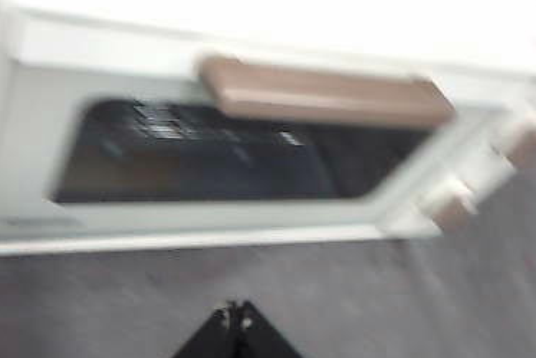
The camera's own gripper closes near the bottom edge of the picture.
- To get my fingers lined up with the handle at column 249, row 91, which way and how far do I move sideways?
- right by 4 mm
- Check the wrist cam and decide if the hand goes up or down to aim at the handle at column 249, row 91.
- up
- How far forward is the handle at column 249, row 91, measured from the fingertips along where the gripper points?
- 158 mm
